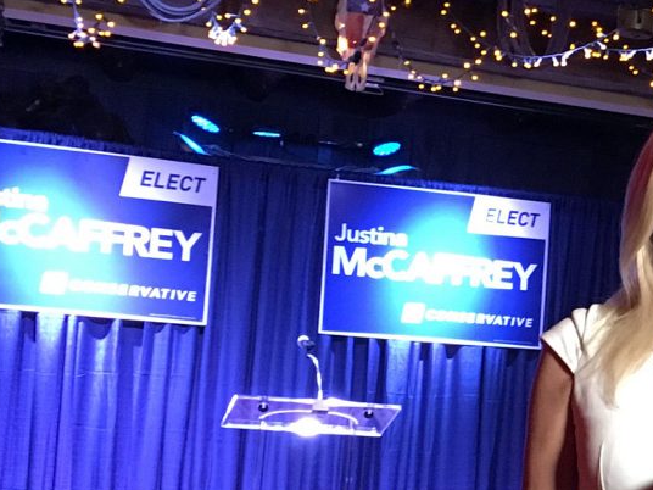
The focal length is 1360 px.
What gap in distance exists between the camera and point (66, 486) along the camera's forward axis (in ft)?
21.9

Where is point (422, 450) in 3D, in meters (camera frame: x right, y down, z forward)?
(0.51, 1.09, 7.20)

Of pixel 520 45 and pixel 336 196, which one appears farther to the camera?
pixel 336 196

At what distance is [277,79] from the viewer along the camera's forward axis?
6.89 meters

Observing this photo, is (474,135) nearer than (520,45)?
No

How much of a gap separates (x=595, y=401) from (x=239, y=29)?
14.6ft

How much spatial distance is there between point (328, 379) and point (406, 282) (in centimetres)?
65

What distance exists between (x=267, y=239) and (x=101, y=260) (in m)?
0.85

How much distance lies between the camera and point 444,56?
6176 mm

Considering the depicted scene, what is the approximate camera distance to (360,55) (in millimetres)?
5115

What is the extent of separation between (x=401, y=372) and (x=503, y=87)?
1637mm

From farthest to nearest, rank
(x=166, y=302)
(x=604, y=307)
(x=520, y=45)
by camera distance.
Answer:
(x=166, y=302), (x=520, y=45), (x=604, y=307)

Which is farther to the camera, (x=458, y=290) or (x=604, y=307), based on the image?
(x=458, y=290)

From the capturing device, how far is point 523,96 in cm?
665

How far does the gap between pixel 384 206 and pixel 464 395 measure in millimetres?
1123

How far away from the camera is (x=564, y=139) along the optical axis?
766cm

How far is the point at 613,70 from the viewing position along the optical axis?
21.2 ft

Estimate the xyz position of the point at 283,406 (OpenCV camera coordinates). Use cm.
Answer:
(-17, 63, 534)

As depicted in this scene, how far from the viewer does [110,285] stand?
668 centimetres

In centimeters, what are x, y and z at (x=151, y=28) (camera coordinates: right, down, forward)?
(-75, -94, 596)

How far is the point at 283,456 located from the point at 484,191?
68.1 inches

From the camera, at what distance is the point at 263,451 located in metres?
6.99

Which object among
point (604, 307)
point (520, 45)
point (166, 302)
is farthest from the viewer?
point (166, 302)
